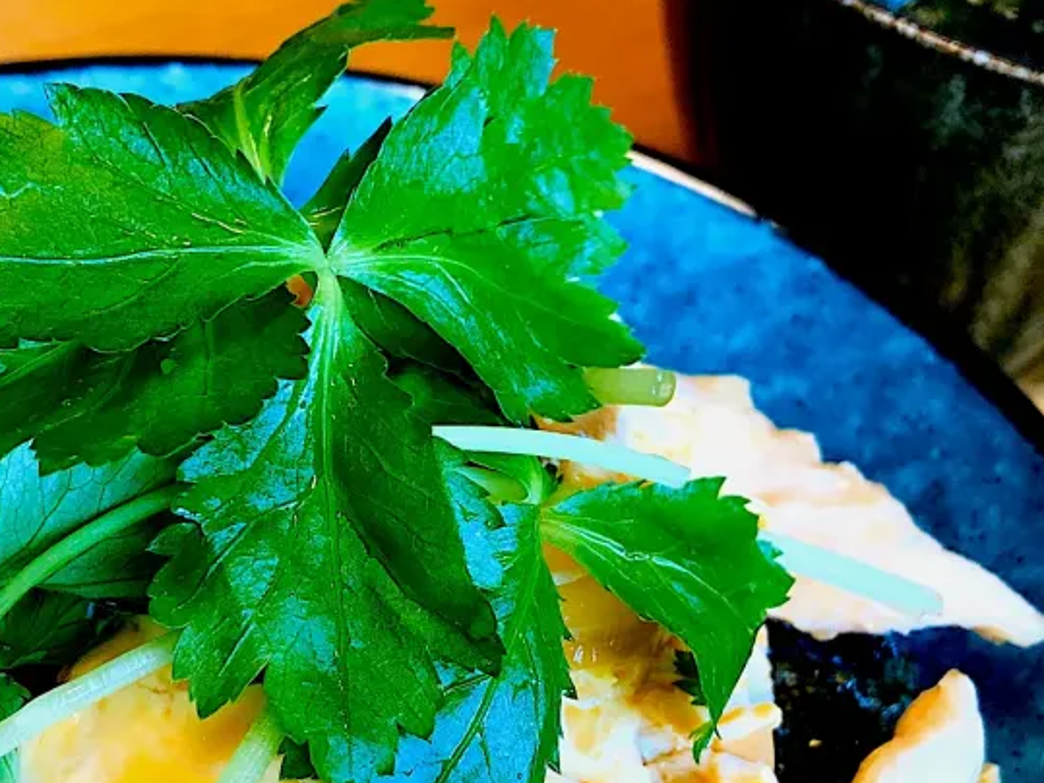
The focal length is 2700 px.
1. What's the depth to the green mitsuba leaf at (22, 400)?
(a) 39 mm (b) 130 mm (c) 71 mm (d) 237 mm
d
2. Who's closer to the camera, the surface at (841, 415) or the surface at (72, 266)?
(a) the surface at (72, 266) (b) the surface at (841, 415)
a
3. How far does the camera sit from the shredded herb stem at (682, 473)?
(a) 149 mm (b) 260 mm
b
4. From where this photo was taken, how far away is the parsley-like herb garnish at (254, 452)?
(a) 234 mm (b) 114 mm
a
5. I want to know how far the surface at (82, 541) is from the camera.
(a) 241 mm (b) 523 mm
a
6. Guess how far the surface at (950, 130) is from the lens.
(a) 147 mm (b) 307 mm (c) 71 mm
b
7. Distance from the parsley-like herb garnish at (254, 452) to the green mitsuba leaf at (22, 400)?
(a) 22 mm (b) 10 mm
a
